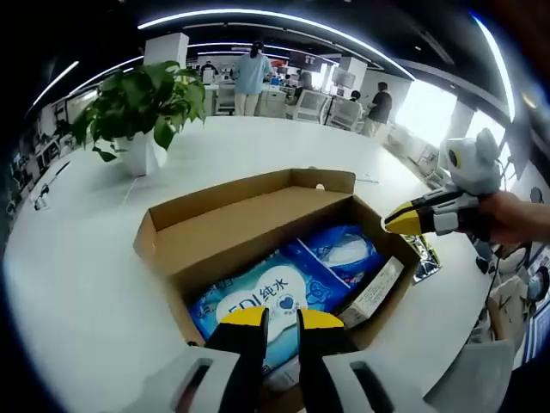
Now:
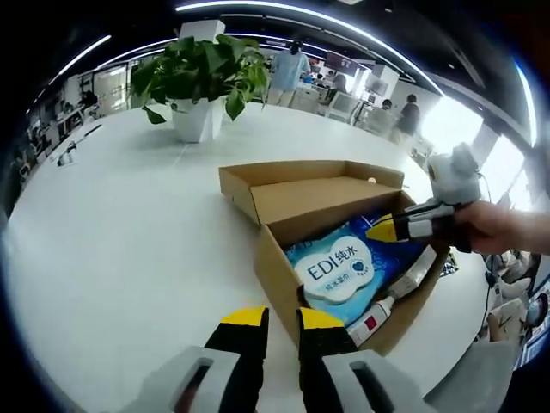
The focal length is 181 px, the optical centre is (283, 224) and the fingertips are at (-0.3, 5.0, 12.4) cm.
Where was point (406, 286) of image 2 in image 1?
[360, 313]
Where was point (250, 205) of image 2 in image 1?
[152, 255]
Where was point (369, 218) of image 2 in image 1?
[305, 240]
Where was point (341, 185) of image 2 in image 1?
[279, 201]
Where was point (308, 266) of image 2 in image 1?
[229, 306]
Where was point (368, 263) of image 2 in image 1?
[300, 298]
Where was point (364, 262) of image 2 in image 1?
[294, 297]
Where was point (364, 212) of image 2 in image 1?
[302, 233]
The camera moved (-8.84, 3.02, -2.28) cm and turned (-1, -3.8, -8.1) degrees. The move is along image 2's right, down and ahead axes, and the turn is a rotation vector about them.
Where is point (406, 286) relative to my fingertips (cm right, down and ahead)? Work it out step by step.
Same point in image 1: (360, 313)
Lens distortion: too large to triangulate
Estimated depth ≈ 19.5 cm
Right of the camera ≈ 16.9 cm
Down from the camera ≈ 8.6 cm
From the fingertips = (right, down, depth) - fingertips = (16.9, 8.6, 19.5) - (-0.3, 5.0, 12.4) = (17.2, 3.6, 7.1) cm
Would the fingertips close on that exact spot? no
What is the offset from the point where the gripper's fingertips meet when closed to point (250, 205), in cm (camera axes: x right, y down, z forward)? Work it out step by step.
Same point in image 1: (152, 255)
Lens distortion: too large to triangulate
Estimated depth ≈ 17.6 cm
Right of the camera = (x - centre x) · depth / focal length = (250 - 283) · 17.6 / 181 = -3.2 cm
Down from the camera = (y - centre y) · depth / focal length = (205 - 224) · 17.6 / 181 = -1.8 cm
From the fingertips = (right, down, depth) - fingertips = (-3.2, -1.8, 17.6) - (-0.3, 5.0, 12.4) = (-2.9, -6.8, 5.2) cm
Would the fingertips close on that exact spot? no
